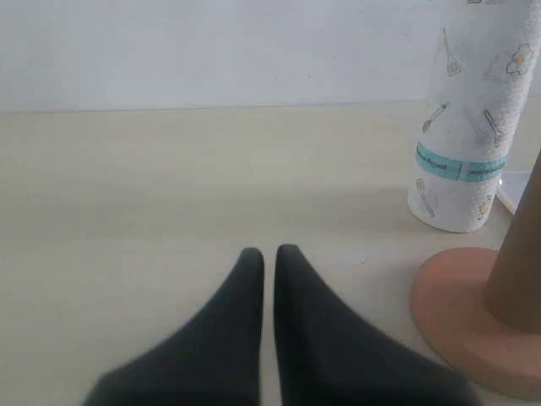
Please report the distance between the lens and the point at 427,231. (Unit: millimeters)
416 mm from the camera.
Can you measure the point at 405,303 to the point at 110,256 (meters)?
My estimate is 0.262 m.
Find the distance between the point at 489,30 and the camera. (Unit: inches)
Maybe 12.5 in.
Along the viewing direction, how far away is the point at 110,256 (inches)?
About 15.2 in.
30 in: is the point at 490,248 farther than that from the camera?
No.
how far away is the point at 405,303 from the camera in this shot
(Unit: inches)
I'd say 13.3 in.
